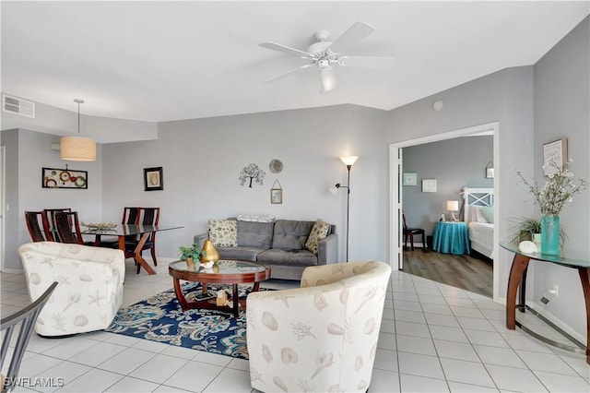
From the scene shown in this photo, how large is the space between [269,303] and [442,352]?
1.62 m

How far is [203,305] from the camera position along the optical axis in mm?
3166

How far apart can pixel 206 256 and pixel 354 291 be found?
2003 mm

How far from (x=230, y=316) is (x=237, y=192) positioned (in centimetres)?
261

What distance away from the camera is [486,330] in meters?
2.74

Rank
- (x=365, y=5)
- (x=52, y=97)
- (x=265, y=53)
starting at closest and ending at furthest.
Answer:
(x=365, y=5)
(x=265, y=53)
(x=52, y=97)

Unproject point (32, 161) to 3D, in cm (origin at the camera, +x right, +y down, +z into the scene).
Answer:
(-439, -58, 497)

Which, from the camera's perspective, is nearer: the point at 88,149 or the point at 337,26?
the point at 337,26

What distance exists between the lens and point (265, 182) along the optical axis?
16.7 feet

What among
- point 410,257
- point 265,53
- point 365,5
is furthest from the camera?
point 410,257

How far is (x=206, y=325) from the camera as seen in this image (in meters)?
2.83

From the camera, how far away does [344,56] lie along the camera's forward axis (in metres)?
2.57

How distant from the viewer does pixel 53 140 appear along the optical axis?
5277 millimetres

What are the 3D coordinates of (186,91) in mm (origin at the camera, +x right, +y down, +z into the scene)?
(-1503, -1452, 4117)

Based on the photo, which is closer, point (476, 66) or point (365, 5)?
point (365, 5)

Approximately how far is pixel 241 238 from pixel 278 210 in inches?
30.6

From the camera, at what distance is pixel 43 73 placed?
3.46 metres

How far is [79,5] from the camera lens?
2238 mm

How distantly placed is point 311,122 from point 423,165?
3.59m

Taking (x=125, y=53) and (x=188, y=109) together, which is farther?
(x=188, y=109)

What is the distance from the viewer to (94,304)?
2539 millimetres

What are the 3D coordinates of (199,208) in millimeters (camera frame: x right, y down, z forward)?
(-1751, 228, 5445)

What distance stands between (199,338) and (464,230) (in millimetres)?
5672
